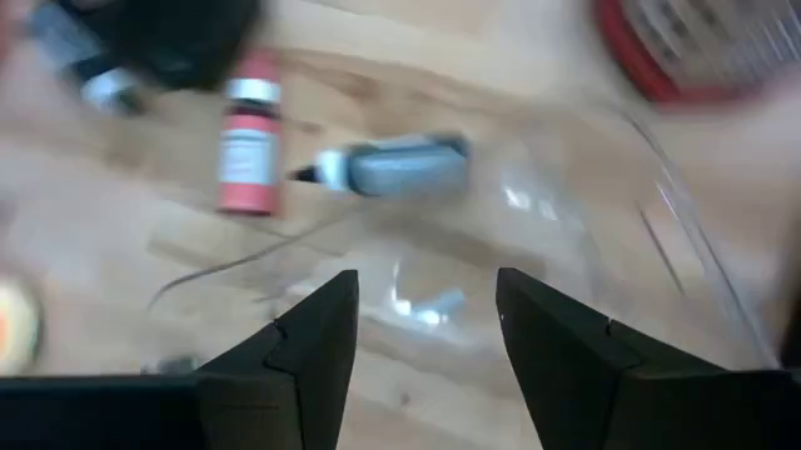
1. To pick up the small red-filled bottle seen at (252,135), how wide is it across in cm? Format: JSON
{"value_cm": 3.7}
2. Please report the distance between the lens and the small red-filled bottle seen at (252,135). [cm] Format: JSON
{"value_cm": 28.0}
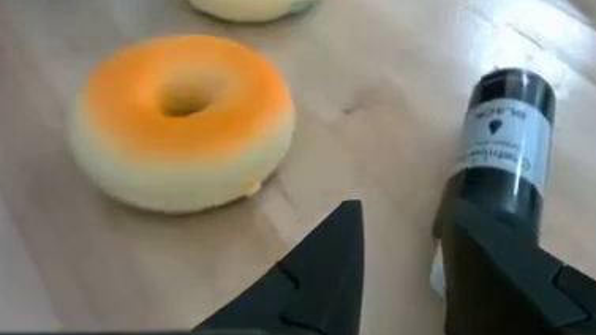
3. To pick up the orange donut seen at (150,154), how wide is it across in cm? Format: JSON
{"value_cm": 7.8}
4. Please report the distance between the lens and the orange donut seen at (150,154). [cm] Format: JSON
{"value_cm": 17.3}
